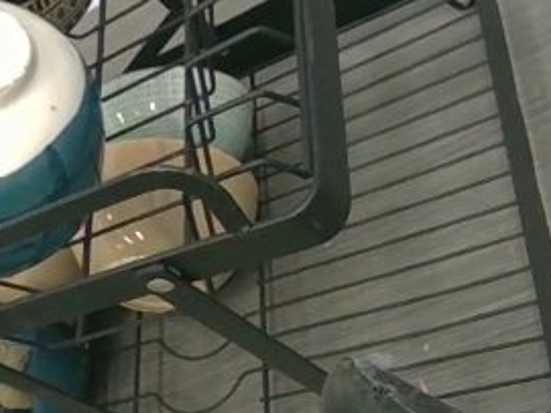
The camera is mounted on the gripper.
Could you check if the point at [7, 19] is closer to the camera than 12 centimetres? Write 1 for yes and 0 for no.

0

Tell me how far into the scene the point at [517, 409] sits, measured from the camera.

About 43.0 centimetres.

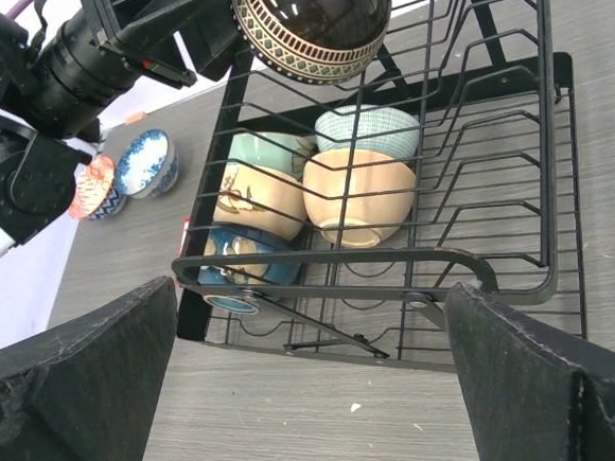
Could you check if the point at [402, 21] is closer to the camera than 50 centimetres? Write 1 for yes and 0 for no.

0

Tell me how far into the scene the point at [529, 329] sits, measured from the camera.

About 9.9 centimetres.

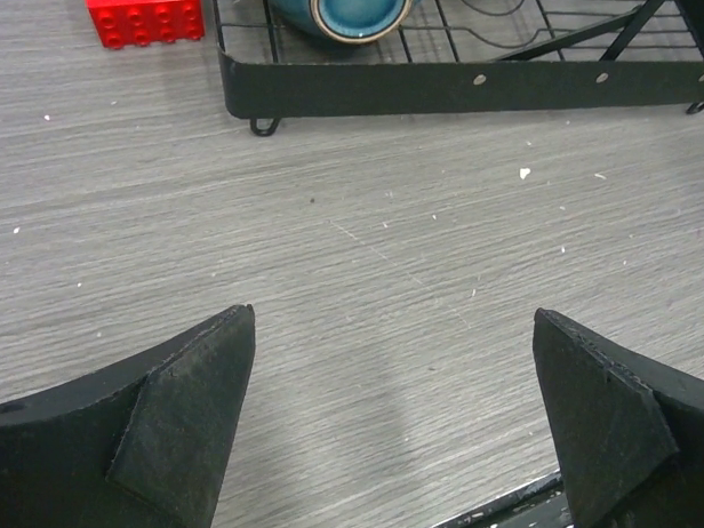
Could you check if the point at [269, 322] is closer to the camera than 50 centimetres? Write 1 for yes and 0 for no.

1

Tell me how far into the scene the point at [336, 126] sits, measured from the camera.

About 33.7 centimetres.

